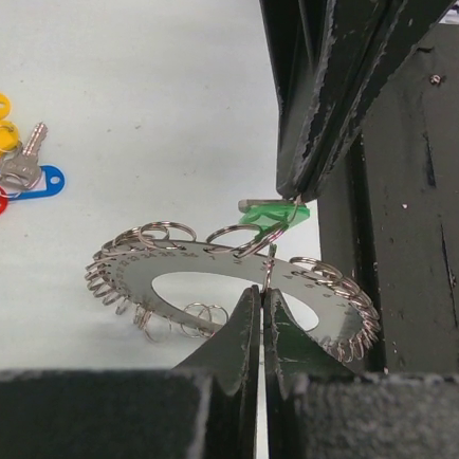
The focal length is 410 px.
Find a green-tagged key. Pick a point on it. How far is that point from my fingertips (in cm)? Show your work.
Where the fingertips would meet: pixel (261, 295), depth ≈ 14.9 cm
Green-tagged key: pixel (261, 212), depth ≈ 14.2 cm
Ahead = object depth − fingertip depth = 14.2 − 14.9 = -0.7 cm
Right of the fingertips ≈ 0.0 cm
Down from the fingertips ≈ -2.9 cm
Total distance = √(ahead² + right² + down²) = √((-0.7)² + 0.0² + (-2.9)²) = 3.0 cm
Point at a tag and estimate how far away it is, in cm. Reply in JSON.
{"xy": [53, 180], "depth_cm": 28.1}
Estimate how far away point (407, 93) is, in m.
0.363
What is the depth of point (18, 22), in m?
0.310
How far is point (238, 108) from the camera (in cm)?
32.8
